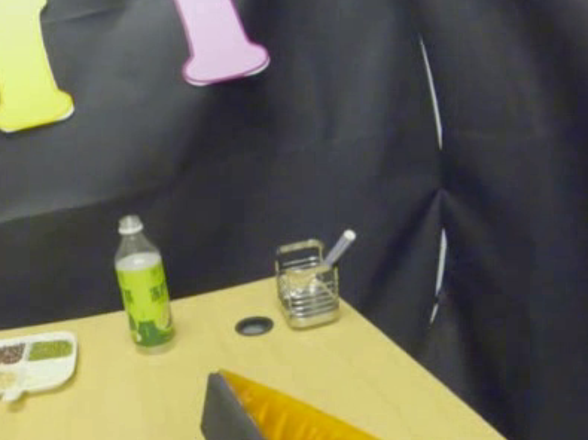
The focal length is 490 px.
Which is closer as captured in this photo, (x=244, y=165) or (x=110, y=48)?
(x=110, y=48)

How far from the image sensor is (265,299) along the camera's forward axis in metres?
0.758

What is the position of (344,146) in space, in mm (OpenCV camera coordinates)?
(108, -161, 964)

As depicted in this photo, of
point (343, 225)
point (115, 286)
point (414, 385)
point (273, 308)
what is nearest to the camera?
point (414, 385)

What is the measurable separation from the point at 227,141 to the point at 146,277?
0.398 meters

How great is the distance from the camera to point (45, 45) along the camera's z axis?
2.416ft

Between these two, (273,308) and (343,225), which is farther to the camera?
(343,225)

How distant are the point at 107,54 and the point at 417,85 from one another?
0.644m

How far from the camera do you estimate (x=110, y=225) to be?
0.832 meters

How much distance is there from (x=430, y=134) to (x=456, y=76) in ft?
0.556

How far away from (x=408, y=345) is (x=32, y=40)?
1.110 metres

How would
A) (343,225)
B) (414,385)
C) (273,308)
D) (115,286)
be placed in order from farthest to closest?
(343,225)
(115,286)
(273,308)
(414,385)

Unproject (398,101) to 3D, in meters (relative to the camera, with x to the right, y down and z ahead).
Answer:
(0.236, -0.266, 0.980)

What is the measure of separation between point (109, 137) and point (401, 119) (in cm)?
59.8

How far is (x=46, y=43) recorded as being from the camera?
0.736m

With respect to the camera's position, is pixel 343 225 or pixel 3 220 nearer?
pixel 3 220

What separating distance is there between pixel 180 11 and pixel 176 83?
16.4 centimetres

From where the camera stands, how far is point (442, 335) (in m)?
1.082

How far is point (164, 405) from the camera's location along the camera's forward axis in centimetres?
50.6

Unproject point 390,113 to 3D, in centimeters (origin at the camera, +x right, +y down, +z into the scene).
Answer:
(21.6, -23.8, 97.8)

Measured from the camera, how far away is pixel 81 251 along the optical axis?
32.19 inches

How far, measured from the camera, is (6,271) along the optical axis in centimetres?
76.3

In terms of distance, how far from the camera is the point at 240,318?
0.702m
